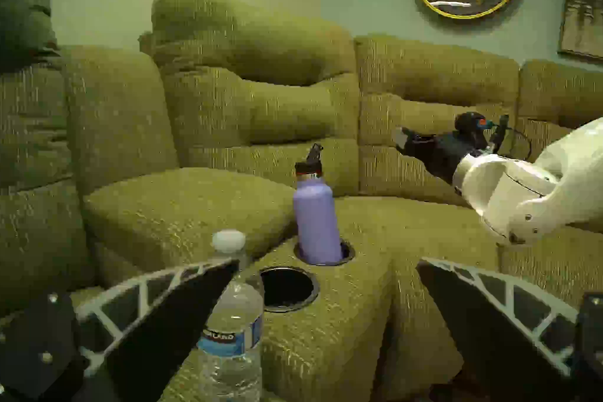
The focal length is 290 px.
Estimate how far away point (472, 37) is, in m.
1.466
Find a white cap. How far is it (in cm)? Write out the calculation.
Position in the image: (226, 241)
Edges: (211, 242), (245, 242)
Apparent size = 245 − 211 = 34 px
Actual size ≈ 2.8 cm
Depth = focal length × actual size ÷ apparent size = 290 × 2.8 ÷ 34 = 23.9 cm
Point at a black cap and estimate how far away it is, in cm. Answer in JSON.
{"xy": [313, 166], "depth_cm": 49.6}
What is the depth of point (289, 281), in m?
0.435
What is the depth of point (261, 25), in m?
0.836
